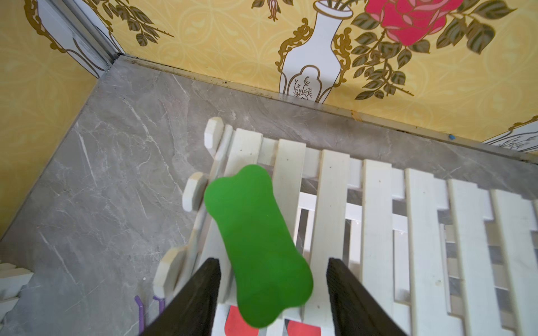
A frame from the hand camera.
in-plane offset from the tool axis to the green eraser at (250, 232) ... 0.011 m to the left; 0.013 m up
depth at the green eraser ... 0.099 m
